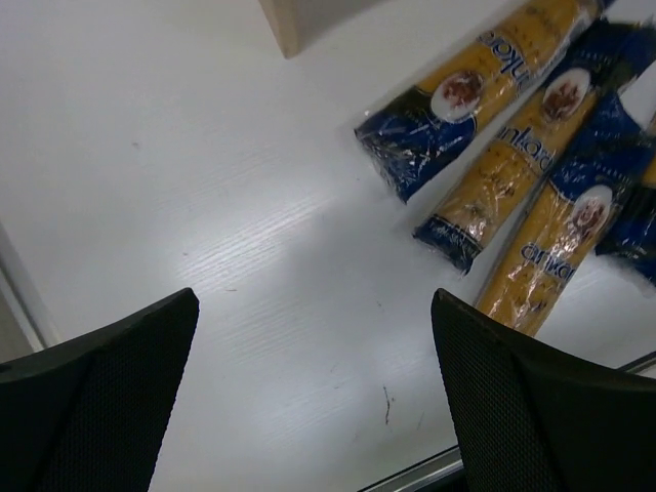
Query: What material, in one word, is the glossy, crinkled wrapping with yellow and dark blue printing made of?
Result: Plastic
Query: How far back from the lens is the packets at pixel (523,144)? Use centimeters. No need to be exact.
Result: 36 cm.
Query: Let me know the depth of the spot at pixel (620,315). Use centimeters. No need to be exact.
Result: 41 cm.
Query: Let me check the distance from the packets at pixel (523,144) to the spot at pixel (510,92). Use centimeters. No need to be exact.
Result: 5 cm.
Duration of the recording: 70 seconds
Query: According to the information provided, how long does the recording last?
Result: 70 seconds
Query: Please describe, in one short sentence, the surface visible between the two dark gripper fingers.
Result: It is a smooth, whitish surface with a few dark marks.
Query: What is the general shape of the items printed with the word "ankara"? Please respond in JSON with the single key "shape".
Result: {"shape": "elongated"}
